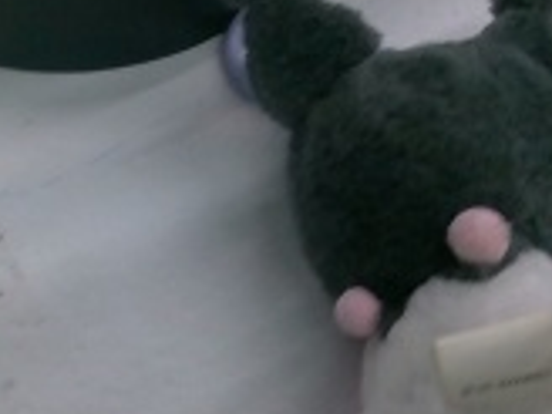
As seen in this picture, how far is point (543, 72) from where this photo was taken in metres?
0.151

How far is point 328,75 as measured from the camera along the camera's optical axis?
15.4 cm

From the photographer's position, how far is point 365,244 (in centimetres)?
13.9

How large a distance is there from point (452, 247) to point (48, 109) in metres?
0.112

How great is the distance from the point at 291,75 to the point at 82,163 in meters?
0.061

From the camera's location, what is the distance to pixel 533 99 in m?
0.144

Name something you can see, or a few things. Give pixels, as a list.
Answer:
- plush toy (469, 328)

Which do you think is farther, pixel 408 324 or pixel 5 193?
pixel 5 193

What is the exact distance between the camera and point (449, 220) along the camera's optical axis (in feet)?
0.430

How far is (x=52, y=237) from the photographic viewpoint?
17.2 centimetres

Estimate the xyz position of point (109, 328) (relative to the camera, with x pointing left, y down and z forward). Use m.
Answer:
(0.038, 0.028, 0.164)

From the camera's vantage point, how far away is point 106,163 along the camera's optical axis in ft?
0.602

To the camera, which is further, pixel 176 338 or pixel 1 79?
pixel 1 79

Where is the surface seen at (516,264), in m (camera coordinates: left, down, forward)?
(-0.041, 0.010, 0.127)

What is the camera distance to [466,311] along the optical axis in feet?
0.396

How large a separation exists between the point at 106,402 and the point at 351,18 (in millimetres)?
99

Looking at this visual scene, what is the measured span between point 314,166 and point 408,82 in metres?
0.024

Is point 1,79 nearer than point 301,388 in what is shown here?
No
